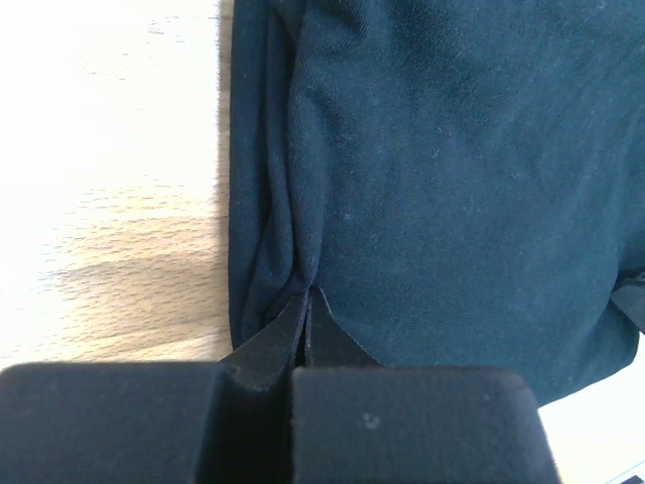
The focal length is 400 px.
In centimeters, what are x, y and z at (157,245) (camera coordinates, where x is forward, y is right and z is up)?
(12.6, -5.4, 0.0)

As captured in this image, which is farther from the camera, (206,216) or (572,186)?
(572,186)

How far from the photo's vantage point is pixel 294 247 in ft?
0.445

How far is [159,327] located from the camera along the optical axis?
137 mm

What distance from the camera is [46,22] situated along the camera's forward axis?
9.5 cm

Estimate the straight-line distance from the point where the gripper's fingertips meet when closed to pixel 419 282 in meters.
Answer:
0.049

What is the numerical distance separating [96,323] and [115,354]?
0.045ft

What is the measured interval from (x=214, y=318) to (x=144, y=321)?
0.93 inches

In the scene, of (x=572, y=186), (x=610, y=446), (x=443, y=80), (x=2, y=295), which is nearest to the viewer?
(x=2, y=295)

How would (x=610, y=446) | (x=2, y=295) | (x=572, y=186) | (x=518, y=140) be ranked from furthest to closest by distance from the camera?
(x=610, y=446) → (x=572, y=186) → (x=518, y=140) → (x=2, y=295)

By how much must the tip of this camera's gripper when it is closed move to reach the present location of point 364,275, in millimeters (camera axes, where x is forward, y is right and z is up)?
(3, 21, 8)

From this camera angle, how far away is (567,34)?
157 millimetres

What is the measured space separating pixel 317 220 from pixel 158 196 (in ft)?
0.168

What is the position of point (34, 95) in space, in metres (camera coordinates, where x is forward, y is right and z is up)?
(0.099, -0.074, 0.038)

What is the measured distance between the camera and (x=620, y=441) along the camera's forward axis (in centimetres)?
39.9

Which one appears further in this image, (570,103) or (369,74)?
(570,103)

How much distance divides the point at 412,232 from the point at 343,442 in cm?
13.3

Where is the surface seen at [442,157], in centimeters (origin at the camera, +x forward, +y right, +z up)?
(15.3, 4.6, 3.5)

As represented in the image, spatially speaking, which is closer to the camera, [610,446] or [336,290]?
[336,290]

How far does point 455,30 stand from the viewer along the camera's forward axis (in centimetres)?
13.3

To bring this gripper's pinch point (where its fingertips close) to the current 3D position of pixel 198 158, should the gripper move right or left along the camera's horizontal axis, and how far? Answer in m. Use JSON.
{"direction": "left", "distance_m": 0.033}

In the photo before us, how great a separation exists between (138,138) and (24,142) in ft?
0.090

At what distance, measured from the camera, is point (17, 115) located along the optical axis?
99 mm

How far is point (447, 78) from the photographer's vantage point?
5.58 inches

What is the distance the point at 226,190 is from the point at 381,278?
0.224 feet

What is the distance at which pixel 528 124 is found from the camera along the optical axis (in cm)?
16.7

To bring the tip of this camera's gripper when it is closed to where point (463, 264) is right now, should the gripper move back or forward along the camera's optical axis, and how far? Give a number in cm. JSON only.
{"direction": "forward", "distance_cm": 2.5}
